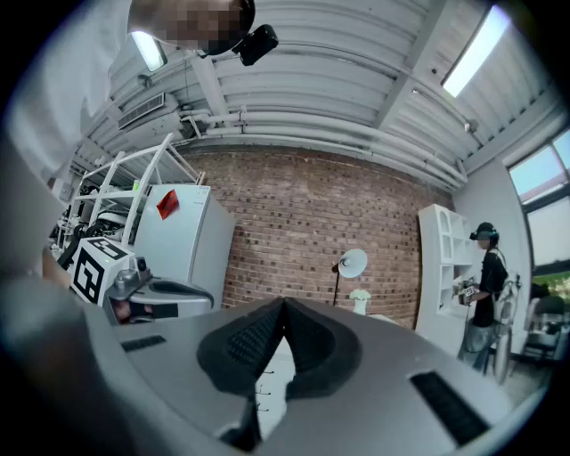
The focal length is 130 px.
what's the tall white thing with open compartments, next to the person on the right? a shelving unit
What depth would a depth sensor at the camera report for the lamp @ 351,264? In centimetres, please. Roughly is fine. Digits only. 63
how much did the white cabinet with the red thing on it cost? Can't tell its price from the photo.
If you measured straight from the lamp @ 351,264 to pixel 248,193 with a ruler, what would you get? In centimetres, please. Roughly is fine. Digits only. 115
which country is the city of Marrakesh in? Marrakesh is in Morocco.
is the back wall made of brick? yes, it's brick
